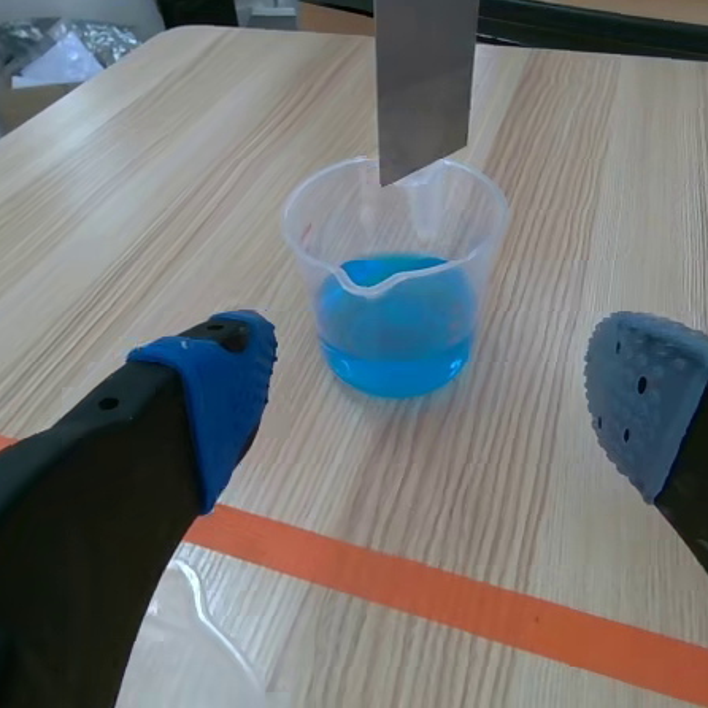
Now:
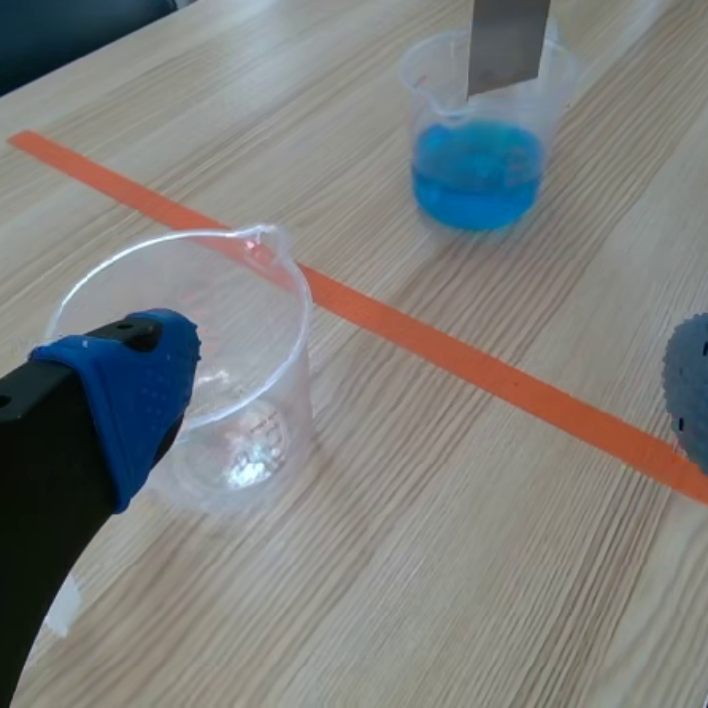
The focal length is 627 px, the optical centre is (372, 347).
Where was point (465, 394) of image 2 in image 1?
[480, 656]
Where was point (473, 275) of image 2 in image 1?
[431, 461]
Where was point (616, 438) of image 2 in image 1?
[689, 675]
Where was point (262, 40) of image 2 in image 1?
[87, 181]
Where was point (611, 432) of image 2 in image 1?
[679, 665]
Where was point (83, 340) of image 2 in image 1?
on the gripper
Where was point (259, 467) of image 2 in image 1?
out of view
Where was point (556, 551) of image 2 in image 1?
out of view
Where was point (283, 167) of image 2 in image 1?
hidden
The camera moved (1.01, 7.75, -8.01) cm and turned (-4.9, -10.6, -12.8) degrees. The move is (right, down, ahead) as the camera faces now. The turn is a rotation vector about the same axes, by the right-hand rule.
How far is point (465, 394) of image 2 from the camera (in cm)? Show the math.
Match in image 1: (480, 656)
Lens distortion: small
Without the rotation = (480, 656) rotated by (4.9, 10.6, 12.8) degrees = (530, 632)
Parallax in y = 632 - 394 = 238 px
Pixels from centre = 632 - 347 = 285 px
Depth = (focal length * move down - pixels from centre * move ahead) / parallax = (627 * 7.75 - 285 * (-8.01)) / 238 = (4859.25 - (-2282.85)) / 238 = 7142.1 / 238 = 30.0 cm
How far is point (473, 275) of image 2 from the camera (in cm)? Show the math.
Match in image 1: (431, 461)
Lens distortion: small
Without the rotation = (431, 461) rotated by (4.9, 10.6, 12.8) degrees = (527, 433)
Parallax in y = 433 - 275 = 158 px
Pixels from centre = 433 - 347 = 86 px
Depth = (focal length * move down - pixels from centre * move ahead) / parallax = (627 * 7.75 - 86 * (-8.01)) / 158 = (4859.25 - (-688.86)) / 158 = 5548.11 / 158 = 35.1 cm
